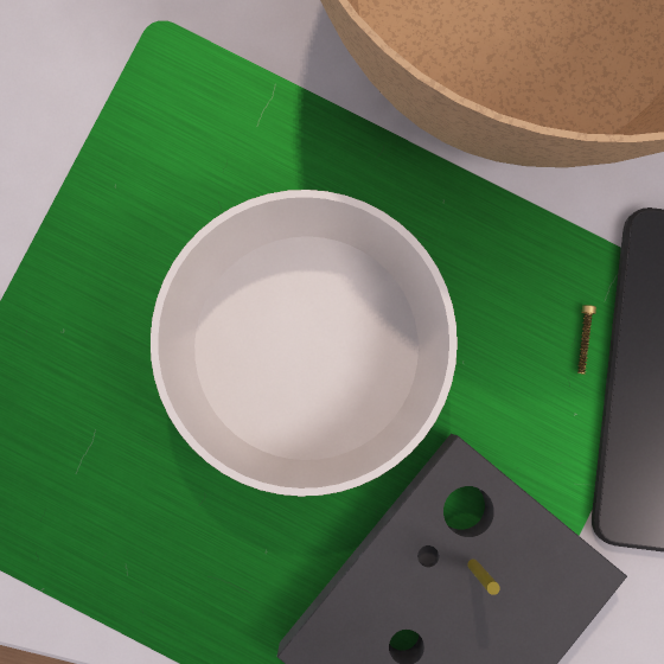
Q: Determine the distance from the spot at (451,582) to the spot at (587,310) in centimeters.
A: 13.5
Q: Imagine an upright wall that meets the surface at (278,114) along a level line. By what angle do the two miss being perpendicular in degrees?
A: 0
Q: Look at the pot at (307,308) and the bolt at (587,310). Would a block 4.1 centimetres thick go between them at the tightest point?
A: yep
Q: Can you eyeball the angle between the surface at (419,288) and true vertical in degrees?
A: 13
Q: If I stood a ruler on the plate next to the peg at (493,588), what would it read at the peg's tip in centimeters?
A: 5.4
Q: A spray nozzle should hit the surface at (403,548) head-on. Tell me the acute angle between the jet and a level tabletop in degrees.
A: 90
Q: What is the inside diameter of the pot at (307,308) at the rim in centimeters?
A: 11.6
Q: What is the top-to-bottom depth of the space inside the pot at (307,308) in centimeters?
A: 5.0
